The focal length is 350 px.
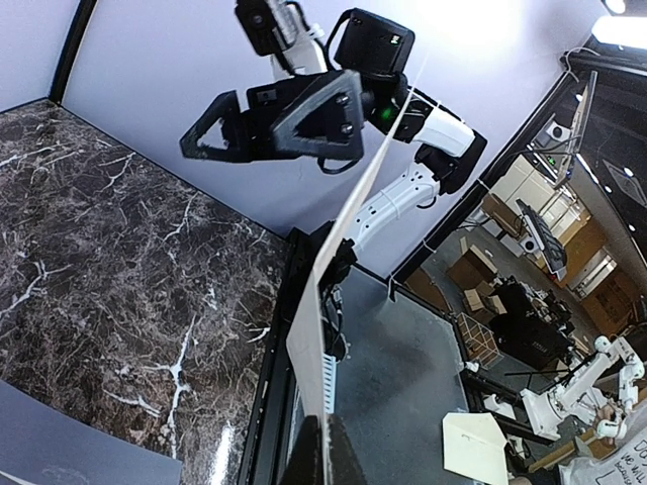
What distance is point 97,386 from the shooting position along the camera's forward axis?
313mm

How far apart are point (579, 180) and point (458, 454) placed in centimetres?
576.7

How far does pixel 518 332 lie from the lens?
9.464ft

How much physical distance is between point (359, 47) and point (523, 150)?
0.58 m

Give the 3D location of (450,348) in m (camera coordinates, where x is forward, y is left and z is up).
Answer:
(0.837, -0.355, -0.273)

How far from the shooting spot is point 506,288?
3.34 meters

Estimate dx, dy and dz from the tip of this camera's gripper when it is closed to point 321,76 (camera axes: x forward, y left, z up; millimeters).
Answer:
(133, -2, 172)

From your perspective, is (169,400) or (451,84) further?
(451,84)

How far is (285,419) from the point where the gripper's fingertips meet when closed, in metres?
0.39

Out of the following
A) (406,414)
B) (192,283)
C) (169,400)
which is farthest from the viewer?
(406,414)

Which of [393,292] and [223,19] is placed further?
[393,292]

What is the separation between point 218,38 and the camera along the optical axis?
621mm

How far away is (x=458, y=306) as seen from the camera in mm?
3147

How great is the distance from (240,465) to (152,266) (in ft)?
1.03

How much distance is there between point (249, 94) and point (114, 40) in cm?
63.1

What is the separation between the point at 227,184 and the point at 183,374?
0.50 m

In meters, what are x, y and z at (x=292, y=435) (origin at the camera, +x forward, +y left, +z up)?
(0.410, 0.030, -0.253)

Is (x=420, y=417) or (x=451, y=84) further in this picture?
(x=451, y=84)

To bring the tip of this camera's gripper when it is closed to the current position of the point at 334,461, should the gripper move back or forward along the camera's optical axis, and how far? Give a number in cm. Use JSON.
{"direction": "back", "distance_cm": 2.6}

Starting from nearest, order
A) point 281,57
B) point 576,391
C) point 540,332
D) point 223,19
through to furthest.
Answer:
point 281,57
point 223,19
point 576,391
point 540,332

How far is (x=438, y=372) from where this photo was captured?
721mm

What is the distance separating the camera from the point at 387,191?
581mm

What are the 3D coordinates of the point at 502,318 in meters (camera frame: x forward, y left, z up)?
(3.141, -1.919, -0.765)

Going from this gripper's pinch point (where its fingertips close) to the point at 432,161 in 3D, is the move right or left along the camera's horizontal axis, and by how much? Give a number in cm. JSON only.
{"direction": "right", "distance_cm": 20.2}

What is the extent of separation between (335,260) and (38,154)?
58.2cm

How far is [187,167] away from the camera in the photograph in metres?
0.77

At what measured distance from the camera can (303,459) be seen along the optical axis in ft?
0.22
